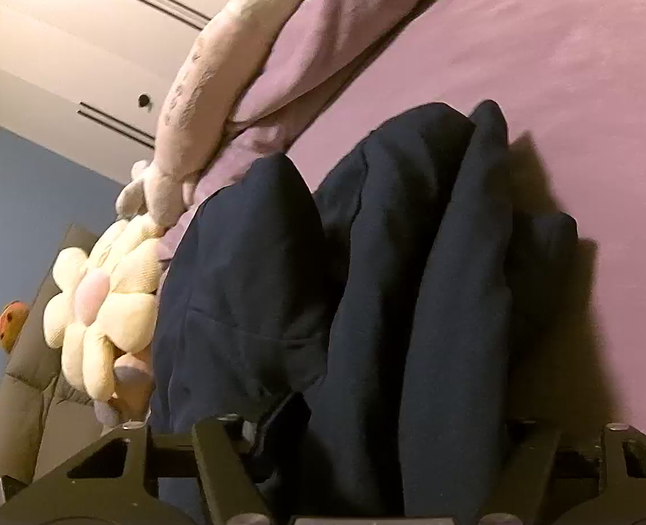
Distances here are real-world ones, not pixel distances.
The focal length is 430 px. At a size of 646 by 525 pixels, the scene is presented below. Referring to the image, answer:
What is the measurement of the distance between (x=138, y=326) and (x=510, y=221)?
98.1 cm

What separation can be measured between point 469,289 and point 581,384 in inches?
2.85

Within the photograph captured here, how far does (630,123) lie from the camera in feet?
0.527

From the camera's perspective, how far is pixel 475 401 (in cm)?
9.5

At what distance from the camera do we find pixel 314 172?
552mm

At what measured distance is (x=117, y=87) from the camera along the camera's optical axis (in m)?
2.134

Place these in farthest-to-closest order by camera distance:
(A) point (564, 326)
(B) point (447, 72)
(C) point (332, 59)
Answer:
(C) point (332, 59)
(B) point (447, 72)
(A) point (564, 326)

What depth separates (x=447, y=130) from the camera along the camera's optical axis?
0.158 meters

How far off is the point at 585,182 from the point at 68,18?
2.610m

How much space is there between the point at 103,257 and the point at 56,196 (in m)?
1.608

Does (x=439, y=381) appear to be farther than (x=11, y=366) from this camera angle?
No

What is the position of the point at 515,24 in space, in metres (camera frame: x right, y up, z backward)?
(0.147, 0.197, -0.281)

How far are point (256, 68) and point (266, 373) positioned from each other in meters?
0.669

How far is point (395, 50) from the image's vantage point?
0.491 meters

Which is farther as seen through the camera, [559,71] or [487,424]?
[559,71]

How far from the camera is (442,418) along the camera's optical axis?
3.88 inches

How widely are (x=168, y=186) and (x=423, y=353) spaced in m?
0.876

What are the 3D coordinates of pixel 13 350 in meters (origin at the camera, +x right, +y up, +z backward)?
(-1.371, -0.338, -1.477)

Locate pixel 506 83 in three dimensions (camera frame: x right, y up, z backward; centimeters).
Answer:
(12.5, 13.0, -26.5)

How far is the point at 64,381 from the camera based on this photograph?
1.512 m

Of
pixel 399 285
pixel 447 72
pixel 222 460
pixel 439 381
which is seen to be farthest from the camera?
pixel 447 72

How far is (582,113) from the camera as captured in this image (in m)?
0.192
